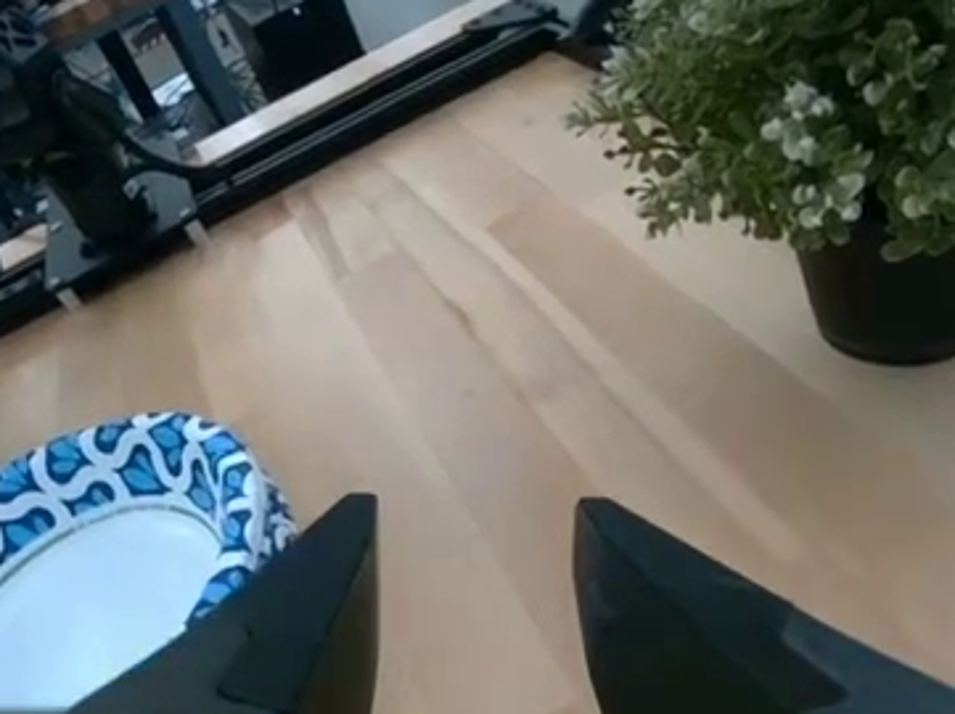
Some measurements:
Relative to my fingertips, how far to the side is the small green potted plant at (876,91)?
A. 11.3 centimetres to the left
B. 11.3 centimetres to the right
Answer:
B
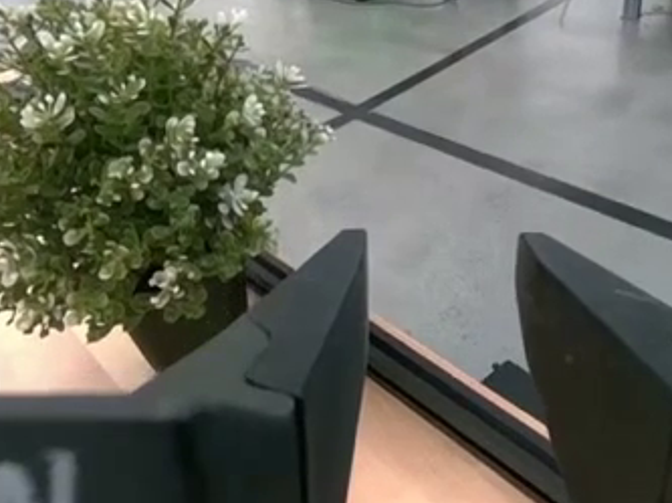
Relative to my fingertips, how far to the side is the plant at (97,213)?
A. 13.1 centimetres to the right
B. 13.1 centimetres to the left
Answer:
B
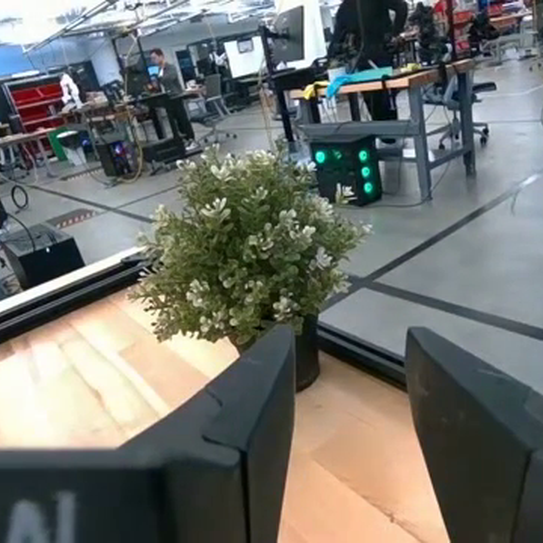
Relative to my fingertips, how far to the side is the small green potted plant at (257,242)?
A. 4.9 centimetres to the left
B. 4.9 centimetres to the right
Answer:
A
